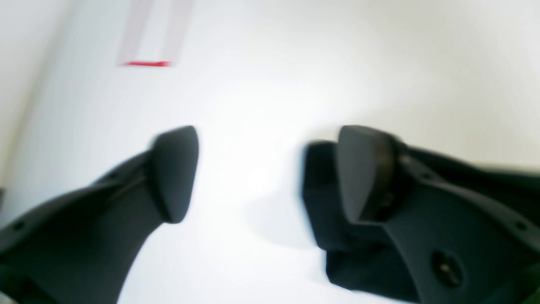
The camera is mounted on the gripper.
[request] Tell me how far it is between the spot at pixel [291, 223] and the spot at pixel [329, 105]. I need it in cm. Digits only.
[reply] 15.4
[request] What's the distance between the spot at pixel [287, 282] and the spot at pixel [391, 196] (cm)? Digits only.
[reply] 19.9
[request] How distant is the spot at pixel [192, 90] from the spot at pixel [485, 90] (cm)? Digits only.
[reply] 37.6
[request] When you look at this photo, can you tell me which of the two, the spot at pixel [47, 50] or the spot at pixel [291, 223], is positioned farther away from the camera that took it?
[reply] spot at pixel [47, 50]
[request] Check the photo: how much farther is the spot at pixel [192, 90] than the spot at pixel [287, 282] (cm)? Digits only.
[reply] 10.5
